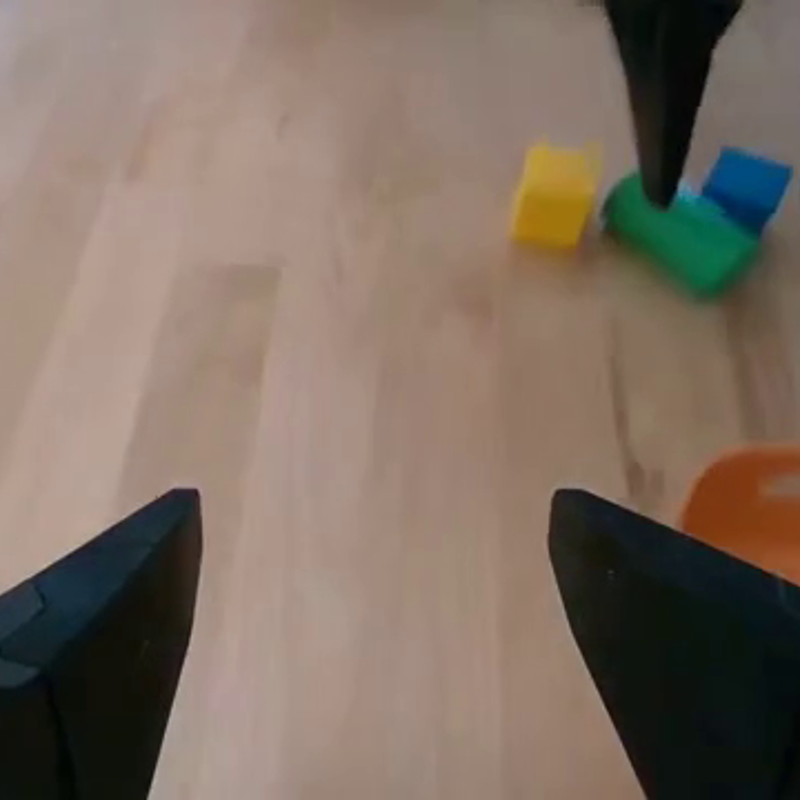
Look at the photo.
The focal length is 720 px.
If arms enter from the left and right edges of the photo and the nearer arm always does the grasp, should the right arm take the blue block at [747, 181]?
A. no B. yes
B
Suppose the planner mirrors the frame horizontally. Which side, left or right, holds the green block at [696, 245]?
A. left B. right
A
